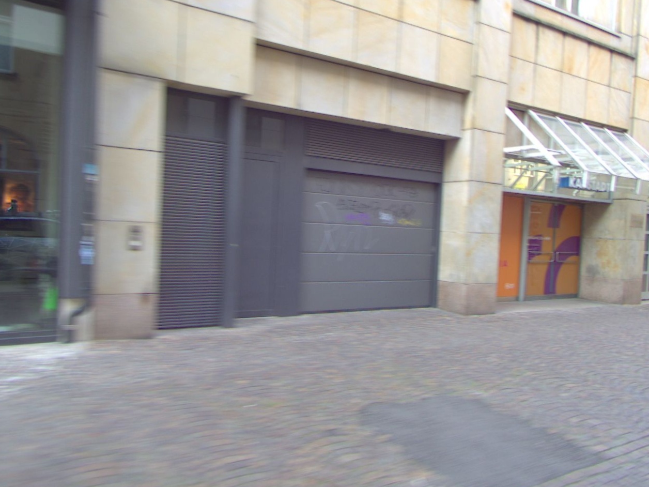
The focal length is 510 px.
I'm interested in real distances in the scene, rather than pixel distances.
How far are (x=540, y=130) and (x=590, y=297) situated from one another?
14.5 feet

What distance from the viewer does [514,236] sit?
1183 cm

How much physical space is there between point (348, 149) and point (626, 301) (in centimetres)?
812

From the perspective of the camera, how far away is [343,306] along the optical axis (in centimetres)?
885

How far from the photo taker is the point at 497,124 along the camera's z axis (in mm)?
9674

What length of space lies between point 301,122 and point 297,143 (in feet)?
1.08

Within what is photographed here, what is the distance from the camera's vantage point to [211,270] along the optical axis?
6901 mm

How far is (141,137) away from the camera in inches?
236

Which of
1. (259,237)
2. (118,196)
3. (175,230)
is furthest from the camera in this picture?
(259,237)

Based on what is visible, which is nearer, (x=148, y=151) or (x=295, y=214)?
(x=148, y=151)

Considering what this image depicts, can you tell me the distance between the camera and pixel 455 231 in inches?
375

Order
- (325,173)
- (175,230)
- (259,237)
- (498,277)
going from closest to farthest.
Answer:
(175,230) → (259,237) → (325,173) → (498,277)

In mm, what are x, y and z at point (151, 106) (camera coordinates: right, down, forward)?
(-2121, -1616, 6085)

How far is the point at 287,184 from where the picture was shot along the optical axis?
7.99 metres

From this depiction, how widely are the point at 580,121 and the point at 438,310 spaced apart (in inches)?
215

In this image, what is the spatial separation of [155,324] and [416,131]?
5.60 m

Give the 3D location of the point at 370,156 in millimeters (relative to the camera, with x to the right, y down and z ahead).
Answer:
(768, -1429, 8805)

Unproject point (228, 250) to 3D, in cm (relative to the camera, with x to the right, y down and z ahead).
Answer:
(-134, 10, 695)

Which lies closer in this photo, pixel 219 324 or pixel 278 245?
pixel 219 324

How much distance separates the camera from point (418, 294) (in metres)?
9.91

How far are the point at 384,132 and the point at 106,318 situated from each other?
554 centimetres

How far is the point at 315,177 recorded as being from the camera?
8.38m
